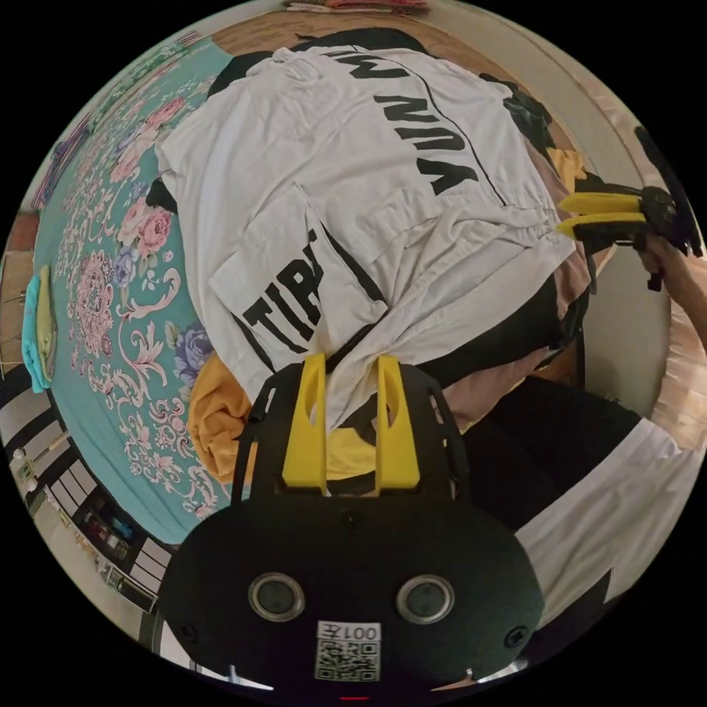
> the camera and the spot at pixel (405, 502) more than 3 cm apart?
yes
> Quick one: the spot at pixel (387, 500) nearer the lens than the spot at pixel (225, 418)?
yes
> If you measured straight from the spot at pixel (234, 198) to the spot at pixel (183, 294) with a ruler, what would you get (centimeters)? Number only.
20.8
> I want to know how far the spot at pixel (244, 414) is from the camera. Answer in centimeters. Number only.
31.3
